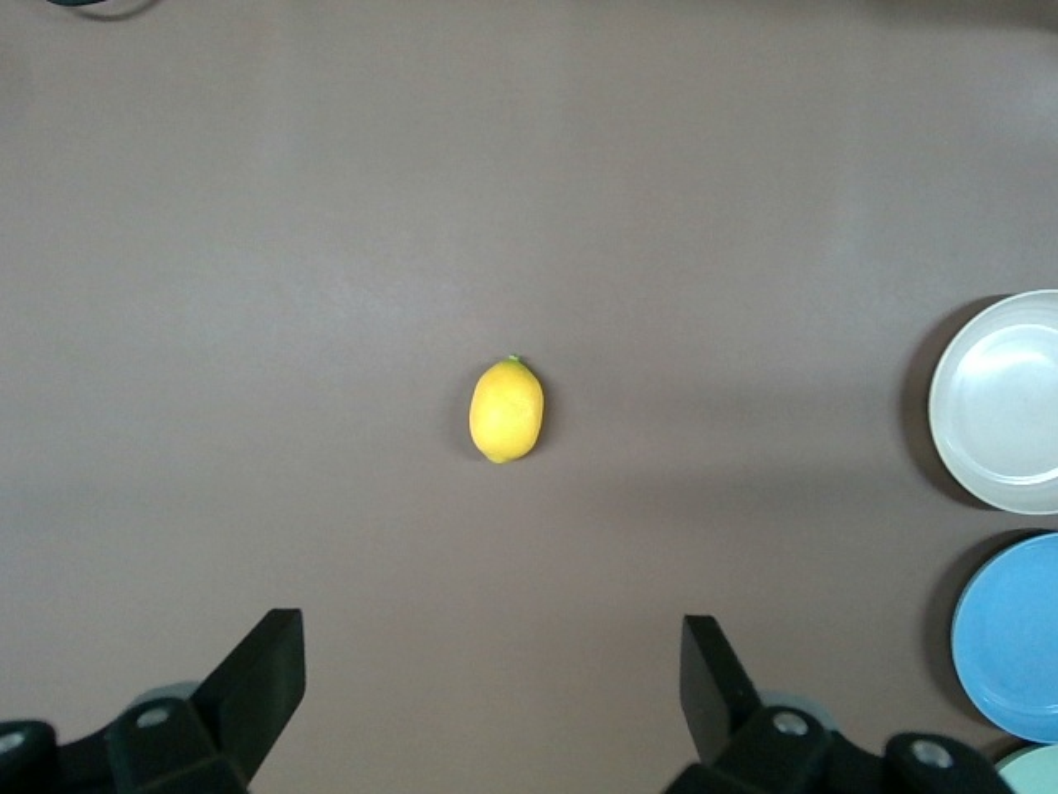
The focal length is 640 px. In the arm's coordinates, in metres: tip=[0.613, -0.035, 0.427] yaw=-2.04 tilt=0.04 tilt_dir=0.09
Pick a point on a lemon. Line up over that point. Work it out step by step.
Lemon: at (508, 396)
Spot straight below the gripper: (535, 448)
Gap right in the image: about -0.019 m
Gap up in the image: about 0.051 m
Image right, in the arm's axes = (cos(yaw), sin(yaw)) = (cos(-2.04), sin(-2.04)) = (-0.452, -0.892)
Image up, in the arm's axes = (-sin(yaw), cos(yaw)) = (0.892, -0.452)
Move = gap right * image right + gap up * image up = -0.019 * (-0.452, -0.892) + 0.051 * (0.892, -0.452) = (0.054, -0.006) m
New position = tip + move = (0.613, -0.035) + (0.054, -0.006) = (0.667, -0.041) m
Distance to move = sqrt(0.054^2 + (-0.006)^2) = 0.054 m
Lined up to begin with (within 0.02 m)? 0.054 >= 0.02, so no
